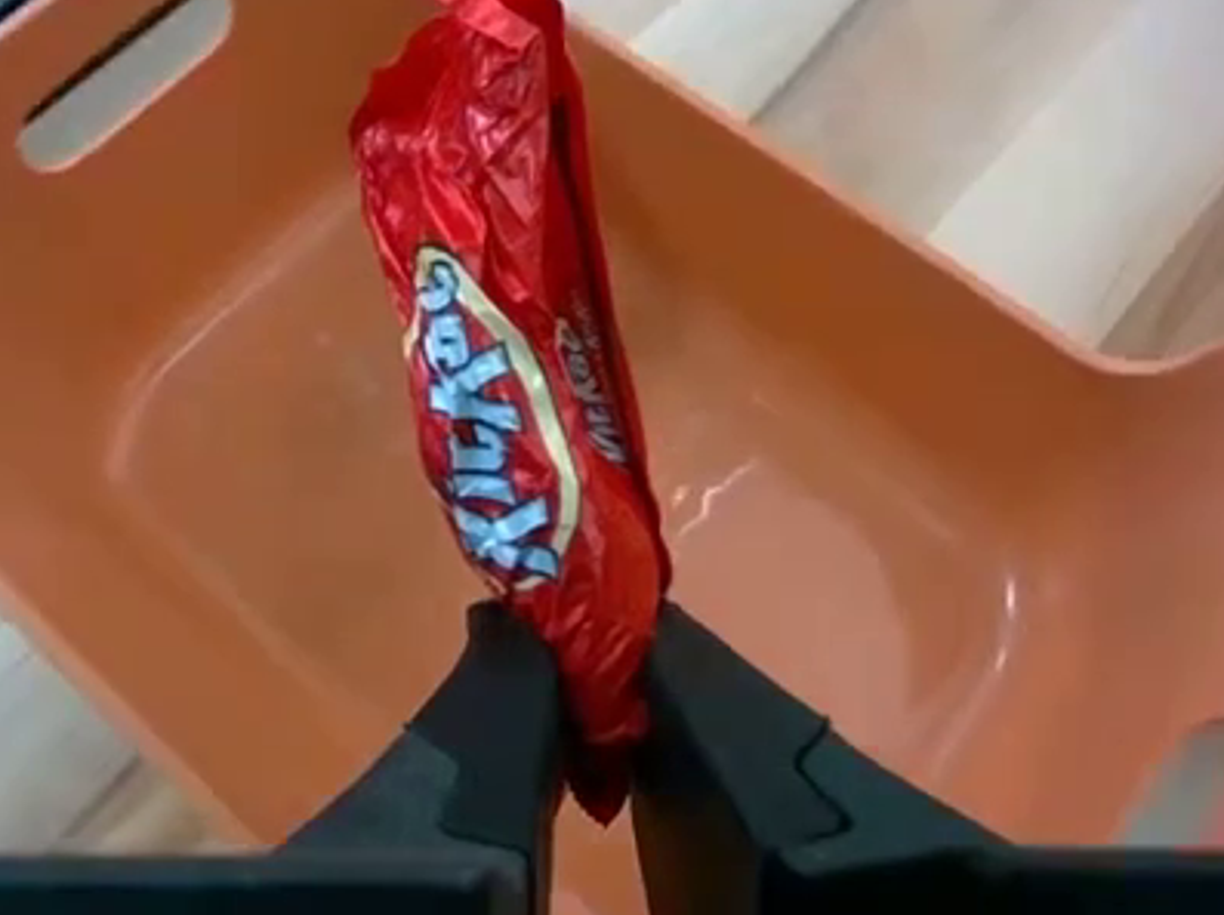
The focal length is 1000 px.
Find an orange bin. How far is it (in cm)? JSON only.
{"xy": [1102, 528], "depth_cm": 16.8}
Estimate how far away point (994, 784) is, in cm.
17.6
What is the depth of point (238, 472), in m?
0.208
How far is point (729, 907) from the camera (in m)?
0.071
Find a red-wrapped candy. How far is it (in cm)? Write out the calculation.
Location: (531, 371)
Edge pixels: (415, 411), (627, 373)
Apparent span = sqrt((627 - 415)^2 + (411 - 373)^2) = 215 px
True span ≈ 2.2 cm
Depth = focal length * true span / apparent span = 1000 * 2.2 / 215 = 10.2 cm
